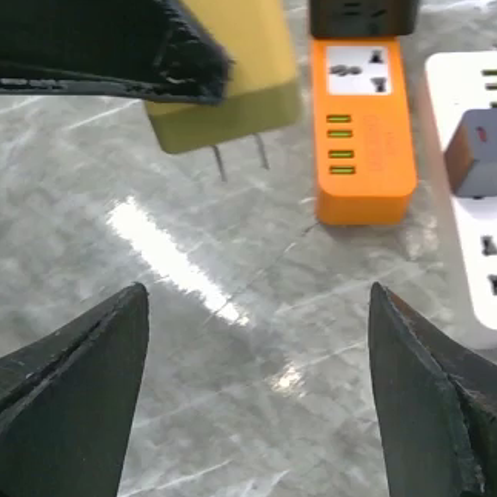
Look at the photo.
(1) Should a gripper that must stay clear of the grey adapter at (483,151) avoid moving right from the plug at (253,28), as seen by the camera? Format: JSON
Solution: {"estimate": "yes"}
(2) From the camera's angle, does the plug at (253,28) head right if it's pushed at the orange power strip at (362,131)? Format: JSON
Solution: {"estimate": "yes"}
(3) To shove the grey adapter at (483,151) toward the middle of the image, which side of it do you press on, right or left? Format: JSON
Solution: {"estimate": "right"}
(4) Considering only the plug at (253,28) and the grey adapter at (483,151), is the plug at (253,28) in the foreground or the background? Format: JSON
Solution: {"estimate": "the foreground"}
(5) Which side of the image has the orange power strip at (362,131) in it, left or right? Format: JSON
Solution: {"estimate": "right"}
